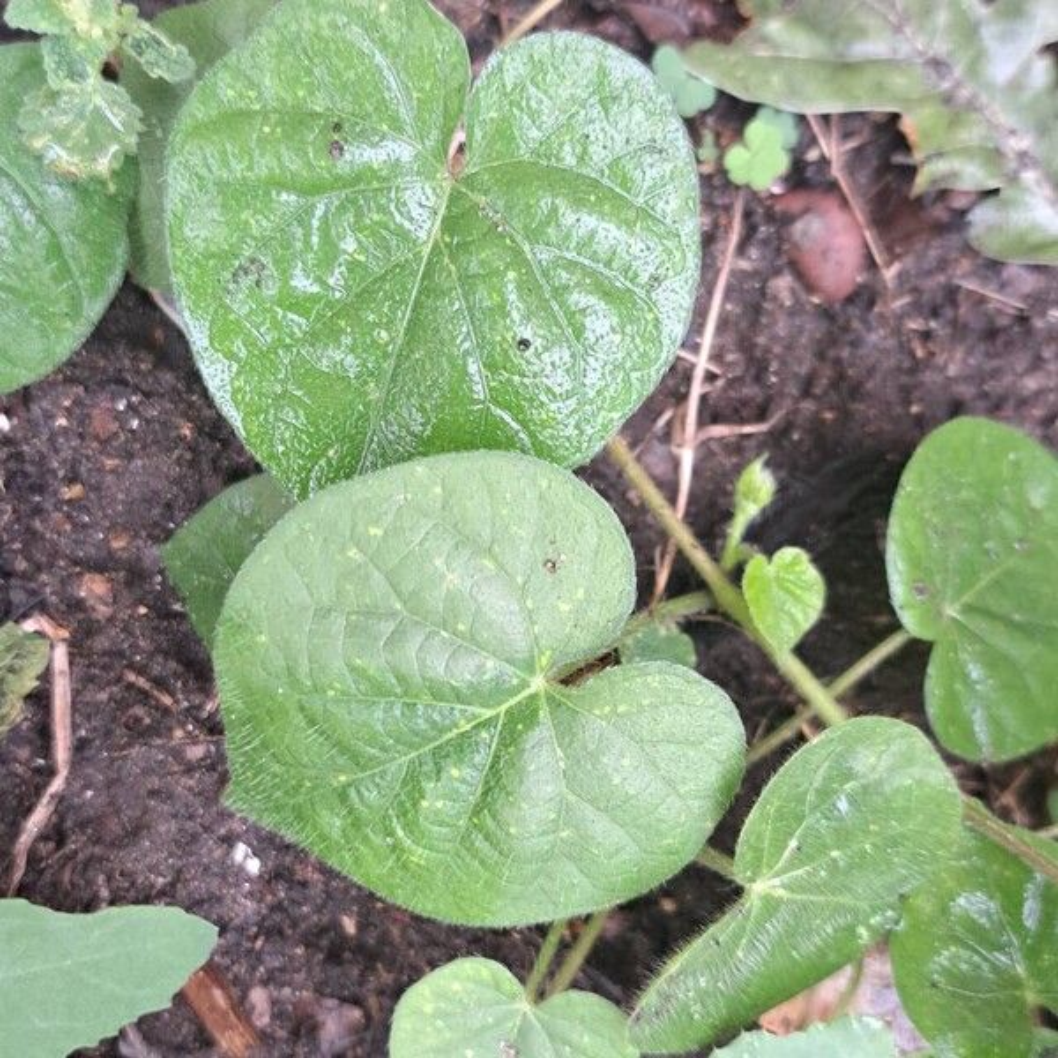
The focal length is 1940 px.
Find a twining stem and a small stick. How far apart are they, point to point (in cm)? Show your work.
Twining stem: pixel (723, 584), depth ≈ 29.0 cm
Small stick: pixel (699, 383), depth ≈ 30.2 cm
Difference in the image plane ≈ 3.1 cm
Depth difference = 30.2 - 29.0 = 1.2 cm
Total distance = sqrt(difference in the image plane^2 + depth difference^2) = sqrt(3.1^2 + 1.2^2) = 3.3 cm
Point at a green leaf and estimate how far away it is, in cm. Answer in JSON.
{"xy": [468, 695], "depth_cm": 24.5}
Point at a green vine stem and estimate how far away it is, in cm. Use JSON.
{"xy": [579, 953], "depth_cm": 27.9}
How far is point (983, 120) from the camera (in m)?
0.298
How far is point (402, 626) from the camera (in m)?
0.242
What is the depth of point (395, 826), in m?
0.246
